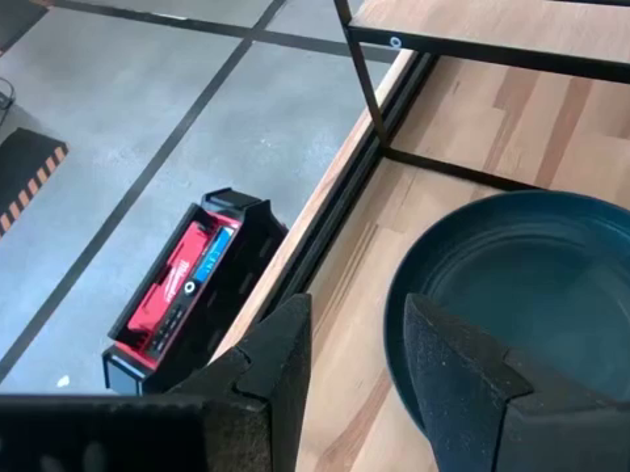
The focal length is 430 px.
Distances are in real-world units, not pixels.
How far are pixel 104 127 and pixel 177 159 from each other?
1.827 feet

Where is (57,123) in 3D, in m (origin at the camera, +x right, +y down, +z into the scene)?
(-1.329, -0.579, 2.212)

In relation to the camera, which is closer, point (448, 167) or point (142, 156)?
point (448, 167)

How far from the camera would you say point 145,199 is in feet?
5.720

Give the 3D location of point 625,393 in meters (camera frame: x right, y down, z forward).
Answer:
(0.186, 0.095, 0.246)

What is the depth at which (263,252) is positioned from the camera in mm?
1068

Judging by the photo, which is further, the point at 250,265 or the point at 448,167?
the point at 250,265

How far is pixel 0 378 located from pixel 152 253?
710 millimetres

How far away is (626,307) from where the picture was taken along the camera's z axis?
26.6 centimetres

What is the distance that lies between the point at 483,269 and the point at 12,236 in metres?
2.185

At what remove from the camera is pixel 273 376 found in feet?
0.208

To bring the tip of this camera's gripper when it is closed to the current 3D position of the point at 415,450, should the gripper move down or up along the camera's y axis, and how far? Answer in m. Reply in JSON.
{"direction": "down", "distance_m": 0.122}

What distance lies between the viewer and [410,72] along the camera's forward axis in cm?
41.0

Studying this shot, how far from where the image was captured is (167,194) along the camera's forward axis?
5.620ft

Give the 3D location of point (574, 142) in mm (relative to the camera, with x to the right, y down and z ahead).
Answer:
(212, -77, 341)

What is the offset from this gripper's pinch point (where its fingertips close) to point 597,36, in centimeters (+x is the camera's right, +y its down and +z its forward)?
(12.5, -11.8, 9.4)

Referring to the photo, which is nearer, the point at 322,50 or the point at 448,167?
the point at 448,167

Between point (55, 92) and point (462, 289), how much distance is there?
2.693 metres

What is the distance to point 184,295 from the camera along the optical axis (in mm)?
948

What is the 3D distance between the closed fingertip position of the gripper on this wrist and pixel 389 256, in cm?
24.1

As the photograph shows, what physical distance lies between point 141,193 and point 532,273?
1724 mm

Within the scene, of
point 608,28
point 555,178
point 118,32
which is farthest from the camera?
point 118,32

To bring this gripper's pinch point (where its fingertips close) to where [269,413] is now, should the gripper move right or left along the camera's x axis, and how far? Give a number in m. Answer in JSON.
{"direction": "left", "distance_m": 0.019}

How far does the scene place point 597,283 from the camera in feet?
0.910

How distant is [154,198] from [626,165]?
1671 millimetres

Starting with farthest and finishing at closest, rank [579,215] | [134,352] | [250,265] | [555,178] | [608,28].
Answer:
[250,265], [134,352], [555,178], [579,215], [608,28]

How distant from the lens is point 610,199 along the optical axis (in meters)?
0.310
